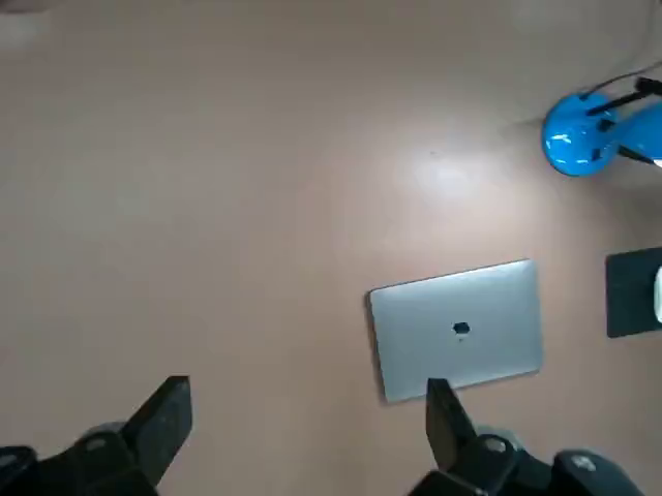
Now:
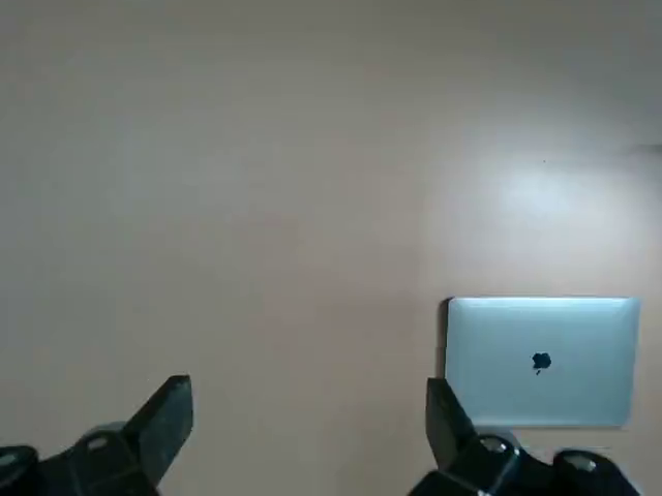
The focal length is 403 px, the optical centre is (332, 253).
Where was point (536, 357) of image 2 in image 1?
[456, 326]
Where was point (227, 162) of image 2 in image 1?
[141, 209]
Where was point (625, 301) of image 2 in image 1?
[522, 263]
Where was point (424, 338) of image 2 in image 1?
[355, 330]
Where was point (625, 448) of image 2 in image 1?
[544, 386]
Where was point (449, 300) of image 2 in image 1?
[370, 293]
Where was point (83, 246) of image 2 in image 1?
[20, 312]
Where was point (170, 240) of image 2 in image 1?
[103, 290]
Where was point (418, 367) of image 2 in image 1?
[355, 356]
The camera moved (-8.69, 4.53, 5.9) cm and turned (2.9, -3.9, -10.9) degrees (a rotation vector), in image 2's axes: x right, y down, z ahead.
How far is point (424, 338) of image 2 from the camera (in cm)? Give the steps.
Match in image 1: (355, 330)
Lens distortion: small
Without the rotation = (355, 330) rotated by (-2.9, 3.9, 10.9) degrees = (366, 357)
Disparity in x = 366 - 424 = -58 px
Pixels from centre = 366 - 332 = 34 px
Depth = (focal length * move right - pixels from centre * move ahead) / disparity = (403 * (-8.69) - 34 * 5.9) / (-58) = (-3502.07 - 200.6) / (-58) = -3702.67 / (-58) = 63.8 cm
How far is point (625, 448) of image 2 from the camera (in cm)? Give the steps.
Match in image 1: (544, 386)
Lens distortion: small
Without the rotation = (544, 386) rotated by (-2.9, 3.9, 10.9) degrees = (552, 457)
Disparity in x = 552 - 625 = -73 px
Pixels from centre = 552 - 332 = 220 px
Depth = (focal length * move right - pixels from centre * move ahead) / disparity = (403 * (-8.69) - 220 * 5.9) / (-73) = (-3502.07 - 1298) / (-73) = -4800.07 / (-73) = 65.8 cm
